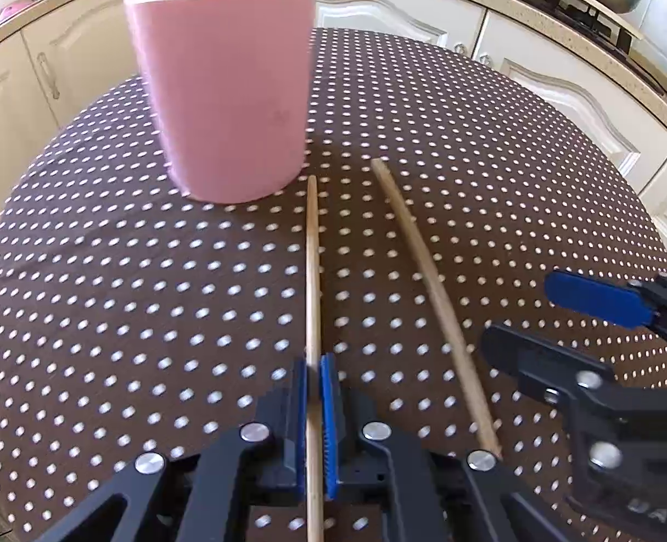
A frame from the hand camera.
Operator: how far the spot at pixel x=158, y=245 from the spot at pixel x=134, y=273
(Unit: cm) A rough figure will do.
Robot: About 2 cm.
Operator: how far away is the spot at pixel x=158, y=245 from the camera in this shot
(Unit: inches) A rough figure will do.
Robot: About 6 in.
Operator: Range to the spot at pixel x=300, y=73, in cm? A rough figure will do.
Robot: About 13 cm.
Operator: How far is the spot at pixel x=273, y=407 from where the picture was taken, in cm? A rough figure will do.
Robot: About 9 cm.
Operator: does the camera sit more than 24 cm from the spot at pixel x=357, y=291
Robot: No.
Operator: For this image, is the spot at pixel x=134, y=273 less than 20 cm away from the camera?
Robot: Yes.
